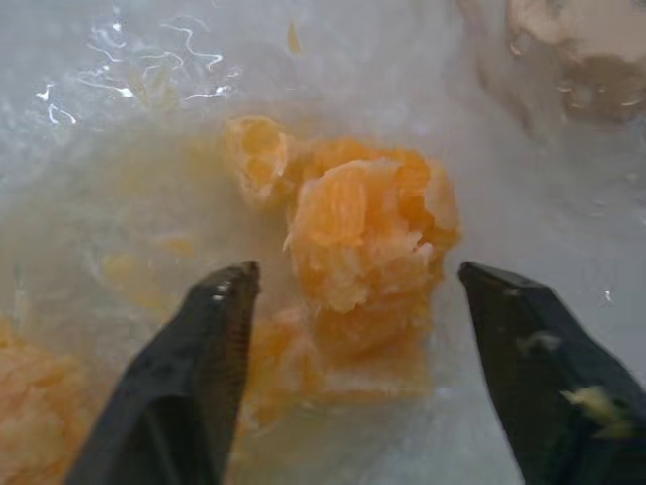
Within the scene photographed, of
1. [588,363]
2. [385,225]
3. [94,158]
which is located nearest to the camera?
[588,363]

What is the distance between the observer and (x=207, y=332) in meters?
0.069

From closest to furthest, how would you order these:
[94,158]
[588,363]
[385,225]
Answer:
1. [588,363]
2. [385,225]
3. [94,158]

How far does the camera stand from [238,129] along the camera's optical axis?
0.105 metres

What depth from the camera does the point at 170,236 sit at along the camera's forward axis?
4.35 inches

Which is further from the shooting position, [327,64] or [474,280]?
[327,64]

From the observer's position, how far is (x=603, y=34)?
0.351 feet

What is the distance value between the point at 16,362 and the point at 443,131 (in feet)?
0.434

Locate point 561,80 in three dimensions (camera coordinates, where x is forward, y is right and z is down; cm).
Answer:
(12.3, 7.4, -5.1)

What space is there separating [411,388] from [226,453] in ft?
0.176

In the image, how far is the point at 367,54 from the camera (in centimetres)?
12.4

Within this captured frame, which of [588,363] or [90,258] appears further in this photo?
[90,258]

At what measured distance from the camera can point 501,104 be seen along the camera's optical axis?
12.7 cm

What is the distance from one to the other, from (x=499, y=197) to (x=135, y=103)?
112 millimetres

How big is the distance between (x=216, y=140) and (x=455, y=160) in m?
0.072

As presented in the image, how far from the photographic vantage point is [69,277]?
10.9 centimetres

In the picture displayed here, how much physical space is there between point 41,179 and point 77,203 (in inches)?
0.48

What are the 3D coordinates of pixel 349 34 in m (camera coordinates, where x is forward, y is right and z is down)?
(0.123, 0.008, -0.065)

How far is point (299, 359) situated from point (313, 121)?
0.069 metres

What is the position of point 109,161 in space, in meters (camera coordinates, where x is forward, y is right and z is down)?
(0.112, -0.060, -0.023)

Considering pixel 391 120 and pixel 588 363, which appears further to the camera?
pixel 391 120

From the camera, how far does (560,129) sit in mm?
128

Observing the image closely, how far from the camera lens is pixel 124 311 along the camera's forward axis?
0.108m
